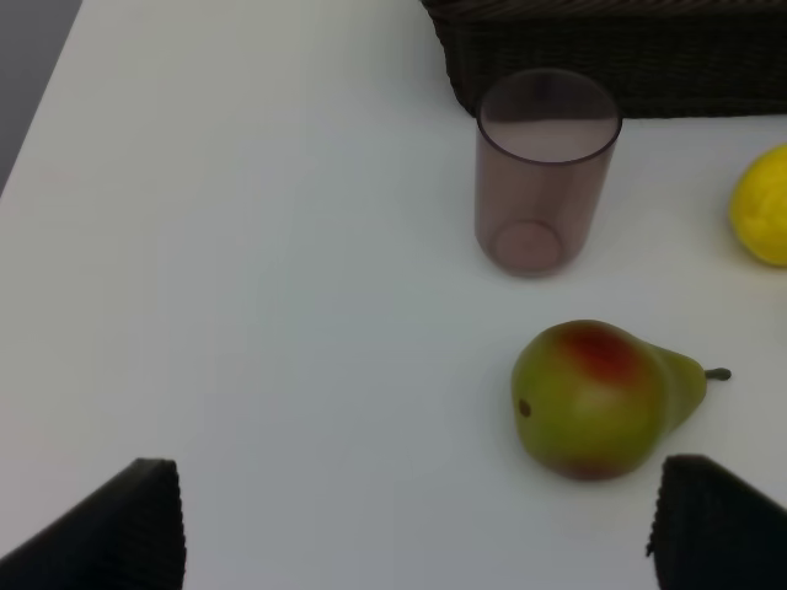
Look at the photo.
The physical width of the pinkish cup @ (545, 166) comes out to 0.056 meters.
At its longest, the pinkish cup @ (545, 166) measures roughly 0.096 meters.
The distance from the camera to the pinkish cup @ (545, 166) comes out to 0.297 meters.
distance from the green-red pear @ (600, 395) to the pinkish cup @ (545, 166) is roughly 0.092 meters
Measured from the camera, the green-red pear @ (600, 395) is 0.276 meters away.
